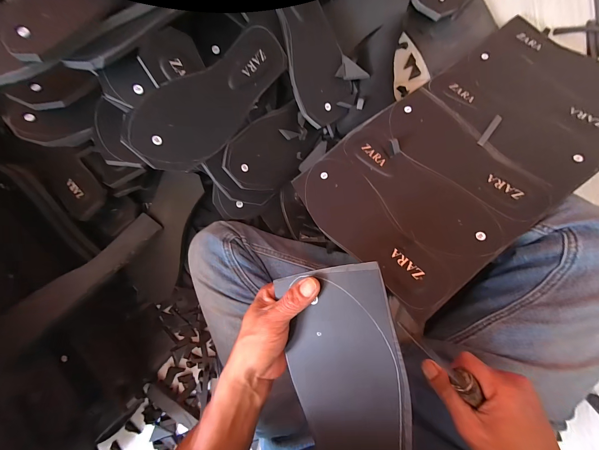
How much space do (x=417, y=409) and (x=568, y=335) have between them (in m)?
0.187

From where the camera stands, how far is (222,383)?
0.249 metres

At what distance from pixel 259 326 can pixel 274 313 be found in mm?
20

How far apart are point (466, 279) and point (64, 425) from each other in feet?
1.972

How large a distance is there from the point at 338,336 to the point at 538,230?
0.939 ft

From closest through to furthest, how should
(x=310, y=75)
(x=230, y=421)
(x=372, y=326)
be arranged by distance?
(x=372, y=326) < (x=230, y=421) < (x=310, y=75)

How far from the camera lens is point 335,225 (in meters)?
0.370

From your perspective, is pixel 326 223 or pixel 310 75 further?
pixel 310 75

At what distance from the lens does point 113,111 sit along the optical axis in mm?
375

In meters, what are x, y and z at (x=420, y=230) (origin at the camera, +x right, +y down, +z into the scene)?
(0.158, 0.007, 0.339)

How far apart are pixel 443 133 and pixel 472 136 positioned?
0.039 metres

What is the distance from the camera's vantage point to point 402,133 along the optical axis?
404mm

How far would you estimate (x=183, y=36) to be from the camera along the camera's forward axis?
336mm

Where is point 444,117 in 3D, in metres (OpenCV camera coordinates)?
(0.225, -0.167, 0.402)

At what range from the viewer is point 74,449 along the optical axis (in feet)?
1.266

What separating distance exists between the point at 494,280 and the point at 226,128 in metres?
0.429

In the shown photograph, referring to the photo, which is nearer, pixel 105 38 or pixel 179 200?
pixel 105 38

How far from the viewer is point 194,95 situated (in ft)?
1.142

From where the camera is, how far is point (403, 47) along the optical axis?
0.500 metres

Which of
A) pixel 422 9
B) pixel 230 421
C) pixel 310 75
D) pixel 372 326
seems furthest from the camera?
pixel 422 9

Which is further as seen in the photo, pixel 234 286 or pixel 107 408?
pixel 107 408

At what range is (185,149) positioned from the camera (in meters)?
0.354

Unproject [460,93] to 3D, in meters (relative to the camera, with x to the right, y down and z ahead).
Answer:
(0.258, -0.211, 0.416)
